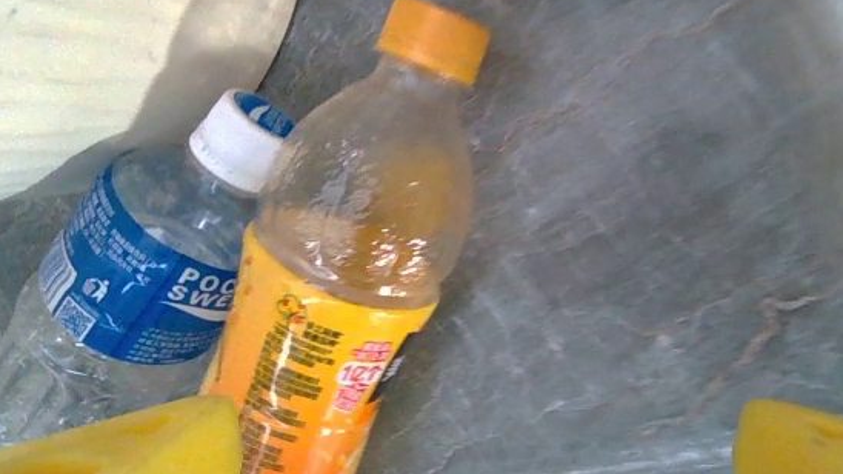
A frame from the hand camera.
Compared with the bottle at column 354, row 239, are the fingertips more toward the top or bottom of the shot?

Bottom.

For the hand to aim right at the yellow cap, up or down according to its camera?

Up.

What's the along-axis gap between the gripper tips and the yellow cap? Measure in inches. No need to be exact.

About 4in.

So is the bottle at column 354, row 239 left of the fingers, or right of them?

Left.

